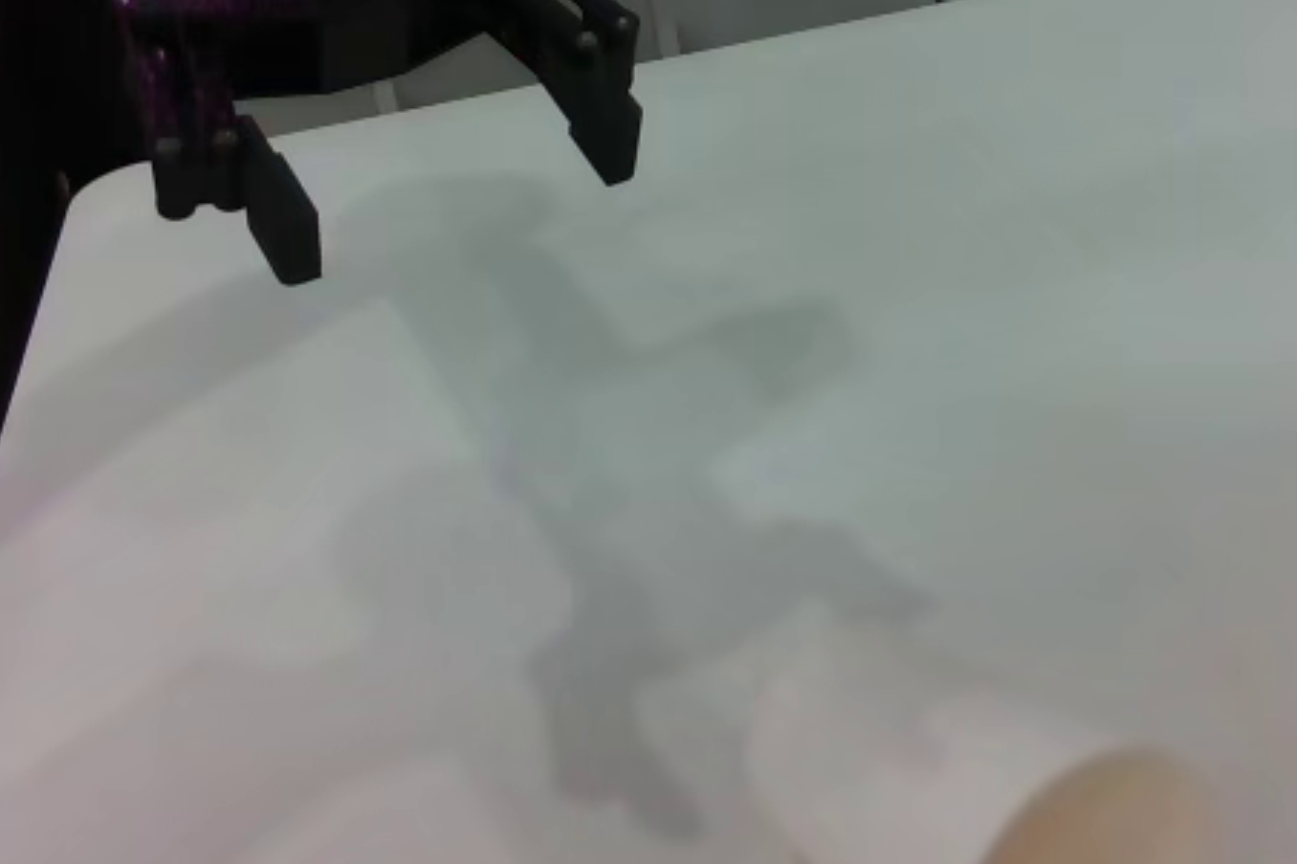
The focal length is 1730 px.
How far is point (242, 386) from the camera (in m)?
0.605
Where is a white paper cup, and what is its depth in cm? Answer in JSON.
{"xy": [911, 782], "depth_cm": 42.7}
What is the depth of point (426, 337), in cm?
62.1
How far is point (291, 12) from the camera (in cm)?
38.7
